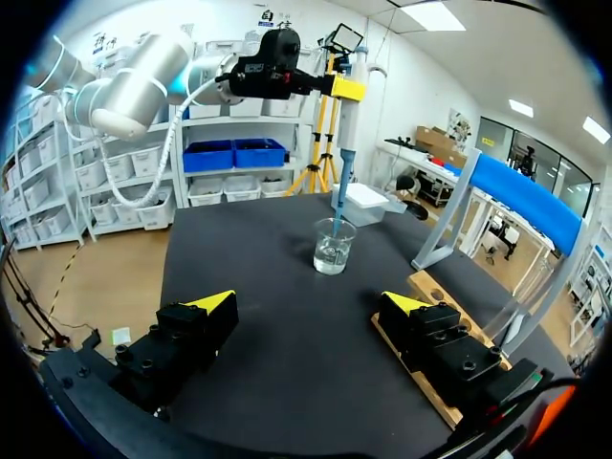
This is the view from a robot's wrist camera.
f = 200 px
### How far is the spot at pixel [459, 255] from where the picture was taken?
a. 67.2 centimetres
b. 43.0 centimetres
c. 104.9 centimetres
b.

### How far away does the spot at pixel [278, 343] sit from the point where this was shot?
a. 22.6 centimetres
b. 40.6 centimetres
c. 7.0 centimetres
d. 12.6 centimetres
a.

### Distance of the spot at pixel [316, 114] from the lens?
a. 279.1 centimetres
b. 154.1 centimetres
b.

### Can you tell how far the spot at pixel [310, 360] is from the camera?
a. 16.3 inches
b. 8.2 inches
b.

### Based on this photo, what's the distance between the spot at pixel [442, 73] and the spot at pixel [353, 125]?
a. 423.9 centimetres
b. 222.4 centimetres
a.

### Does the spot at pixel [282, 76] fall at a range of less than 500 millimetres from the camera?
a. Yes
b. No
a.

